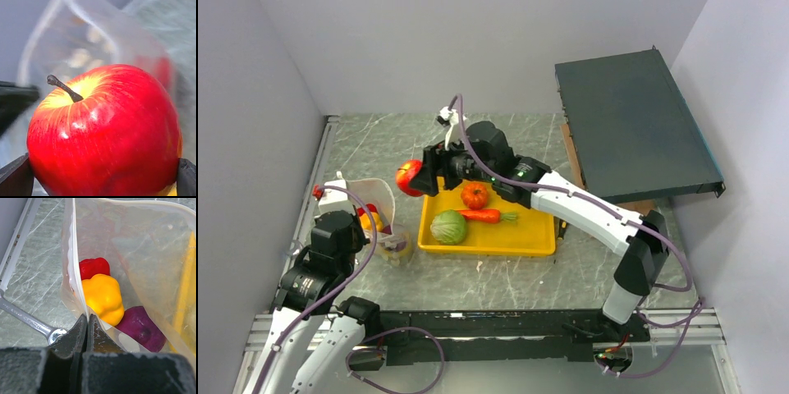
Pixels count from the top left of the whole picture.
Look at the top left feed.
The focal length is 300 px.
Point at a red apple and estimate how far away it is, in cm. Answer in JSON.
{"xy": [105, 145], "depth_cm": 12.3}
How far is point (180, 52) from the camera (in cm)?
49.7
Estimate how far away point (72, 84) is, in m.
0.14
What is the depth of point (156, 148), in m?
0.13
